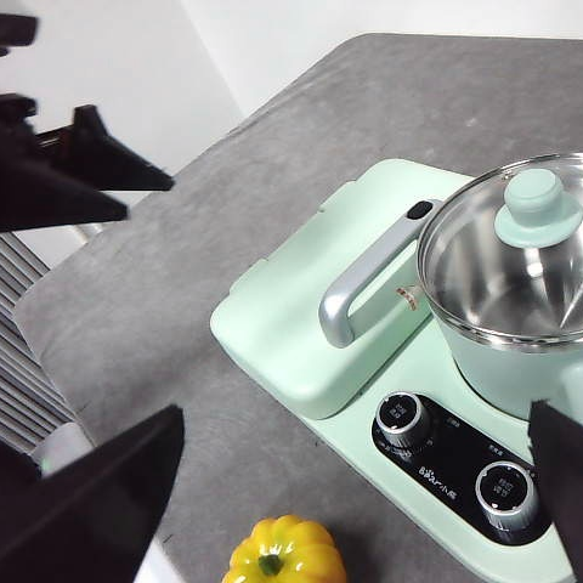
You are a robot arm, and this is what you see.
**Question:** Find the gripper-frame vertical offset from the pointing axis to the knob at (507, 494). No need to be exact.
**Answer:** Move the gripper 0.15 m down.

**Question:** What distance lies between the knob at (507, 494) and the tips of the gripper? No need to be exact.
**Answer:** Something like 0.22 m.

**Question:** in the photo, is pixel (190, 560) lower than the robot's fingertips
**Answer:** Yes.

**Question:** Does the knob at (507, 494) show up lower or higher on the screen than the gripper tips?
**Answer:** In the camera image, the knob at (507, 494) appears lower than the gripper tips.

